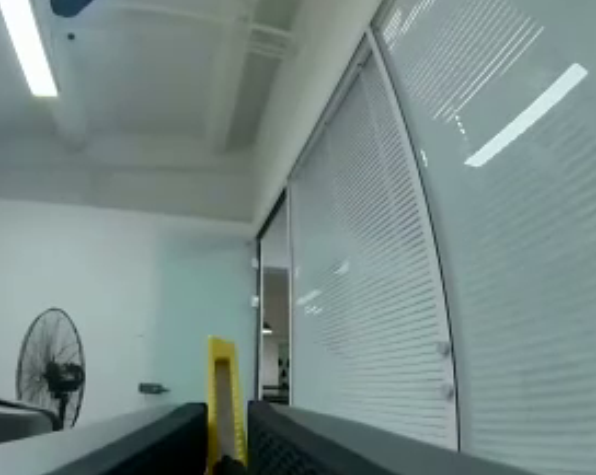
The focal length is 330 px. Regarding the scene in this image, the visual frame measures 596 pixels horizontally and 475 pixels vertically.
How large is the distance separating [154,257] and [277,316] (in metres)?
1.182

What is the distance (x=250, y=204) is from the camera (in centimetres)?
309.3

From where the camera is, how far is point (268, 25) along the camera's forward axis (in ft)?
7.504

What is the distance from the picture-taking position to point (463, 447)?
2.086 feet

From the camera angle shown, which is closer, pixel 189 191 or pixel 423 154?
pixel 423 154

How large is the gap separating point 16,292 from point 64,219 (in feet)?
2.447

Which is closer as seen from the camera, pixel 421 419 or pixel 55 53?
pixel 421 419

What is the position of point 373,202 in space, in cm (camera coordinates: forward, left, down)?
(117.8, -26.9, -12.3)

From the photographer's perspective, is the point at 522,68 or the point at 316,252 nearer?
the point at 522,68

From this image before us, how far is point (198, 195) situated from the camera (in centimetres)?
295.2

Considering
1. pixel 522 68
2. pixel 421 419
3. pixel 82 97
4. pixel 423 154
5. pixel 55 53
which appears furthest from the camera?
pixel 82 97

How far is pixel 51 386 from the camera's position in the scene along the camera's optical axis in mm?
1383

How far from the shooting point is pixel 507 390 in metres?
0.579

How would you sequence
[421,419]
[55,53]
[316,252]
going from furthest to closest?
[55,53]
[316,252]
[421,419]

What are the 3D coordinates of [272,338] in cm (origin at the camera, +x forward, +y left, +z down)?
(279.1, 20.3, 87.5)

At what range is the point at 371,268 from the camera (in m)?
1.143

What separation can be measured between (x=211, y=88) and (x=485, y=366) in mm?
2822

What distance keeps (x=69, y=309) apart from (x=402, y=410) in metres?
2.435

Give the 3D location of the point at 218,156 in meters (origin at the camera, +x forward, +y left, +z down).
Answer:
(3.219, 0.794, -0.829)

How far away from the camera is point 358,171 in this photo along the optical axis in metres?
1.313

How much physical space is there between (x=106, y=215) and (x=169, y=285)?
0.866m

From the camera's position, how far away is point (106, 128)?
9.411 ft

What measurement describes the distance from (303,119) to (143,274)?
67.80 inches
